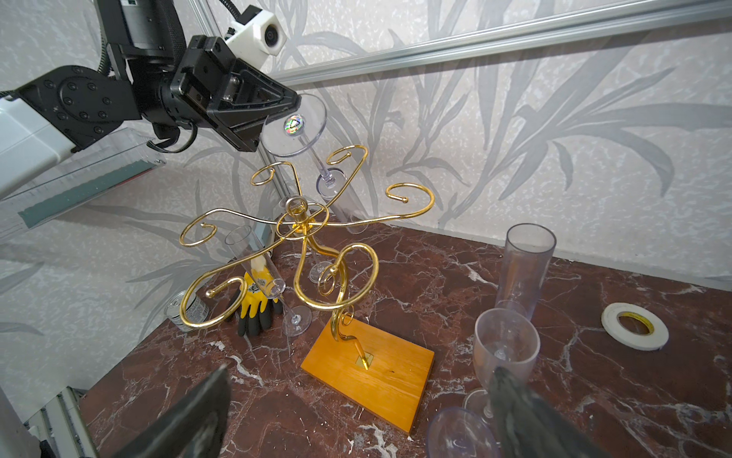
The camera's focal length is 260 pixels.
camera proximity the surface at <275, 436> vs the surface at <61, 189> - the surface at <275, 436>
the surface at <470, 286> camera depth - 53.6 cm
depth of the surface at <93, 268> - 59.8 cm
the surface at <622, 208> depth (from camera) - 46.8 cm
camera range to the surface at <233, 324> - 61.0 cm
